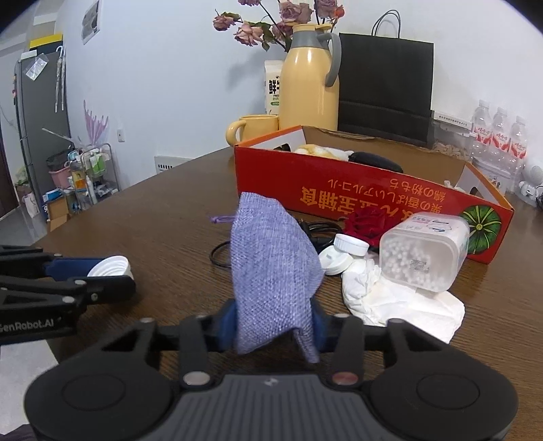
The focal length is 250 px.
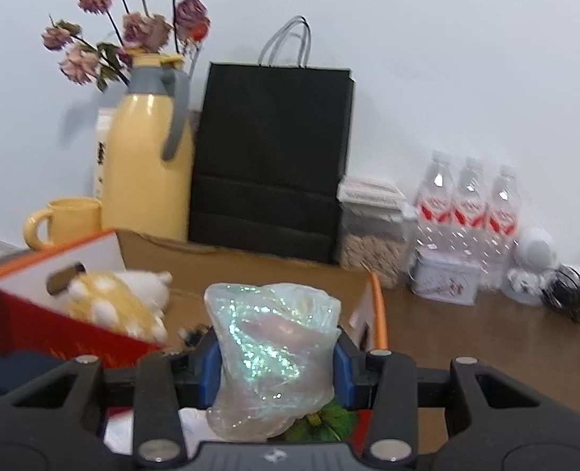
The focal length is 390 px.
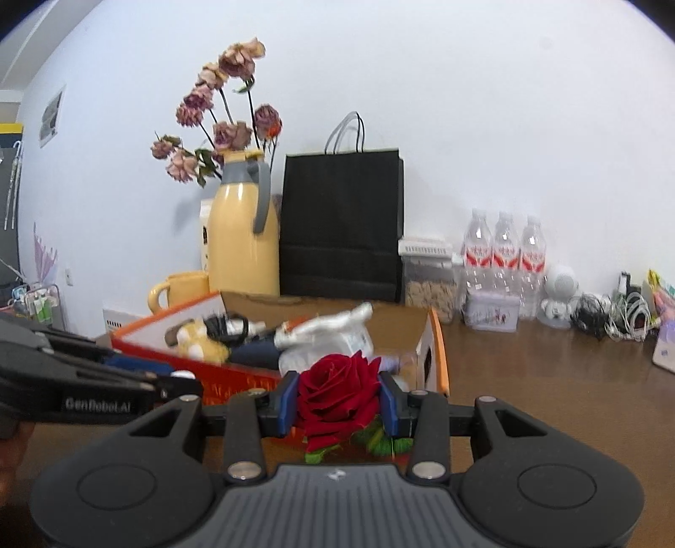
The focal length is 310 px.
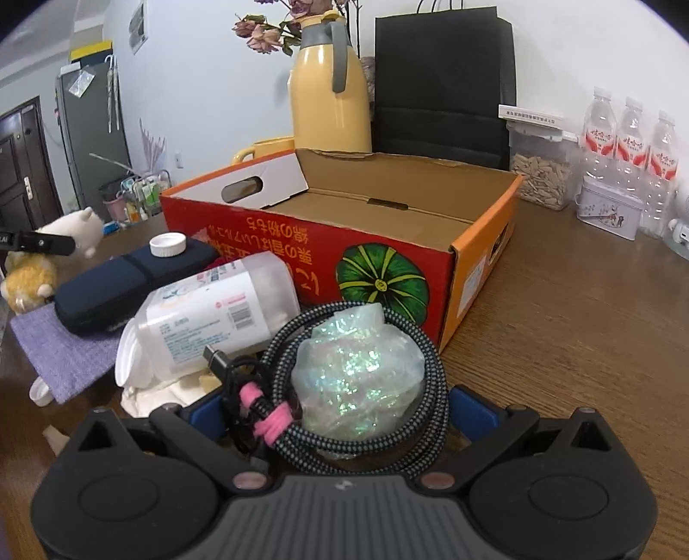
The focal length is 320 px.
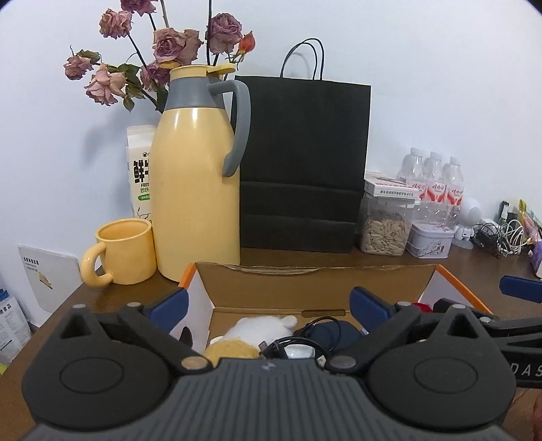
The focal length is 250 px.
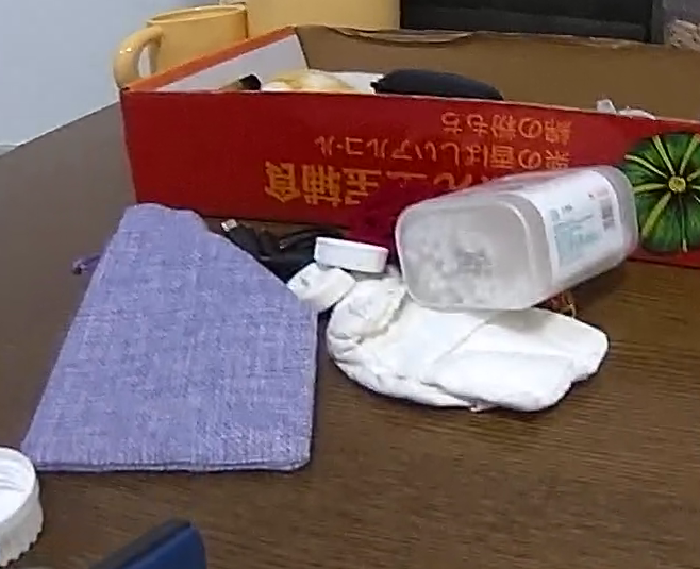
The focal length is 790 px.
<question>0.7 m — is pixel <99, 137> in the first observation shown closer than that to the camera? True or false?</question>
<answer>false</answer>
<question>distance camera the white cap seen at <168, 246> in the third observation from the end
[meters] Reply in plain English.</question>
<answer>From where the picture was taken, the white cap seen at <168, 246> in the third observation from the end is about 0.21 m away.</answer>
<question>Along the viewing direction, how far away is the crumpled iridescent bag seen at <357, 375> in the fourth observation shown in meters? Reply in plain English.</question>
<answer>The crumpled iridescent bag seen at <357, 375> in the fourth observation shown appears at a camera distance of 0.11 m.</answer>
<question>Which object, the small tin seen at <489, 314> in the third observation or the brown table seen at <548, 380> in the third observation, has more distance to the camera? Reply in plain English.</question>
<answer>Depth comparison of the small tin seen at <489, 314> in the third observation and the brown table seen at <548, 380> in the third observation: the farther is the small tin.</answer>
